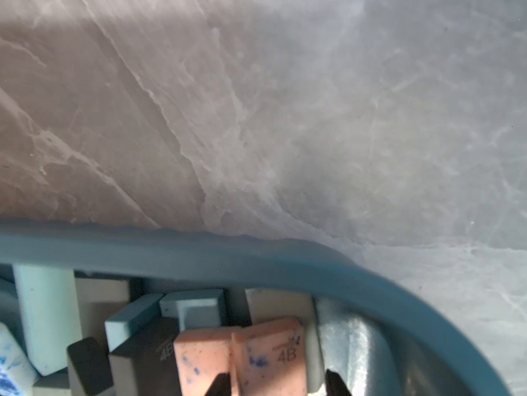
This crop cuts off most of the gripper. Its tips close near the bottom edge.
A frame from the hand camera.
Which way, and how far, should the hand shift sideways to be centered on the storage box near (192, 251) in centimetres?
=> left 1.5
Side offset from my fingertips to the pink eraser near (272, 375) in centimetres?
=> left 0.3
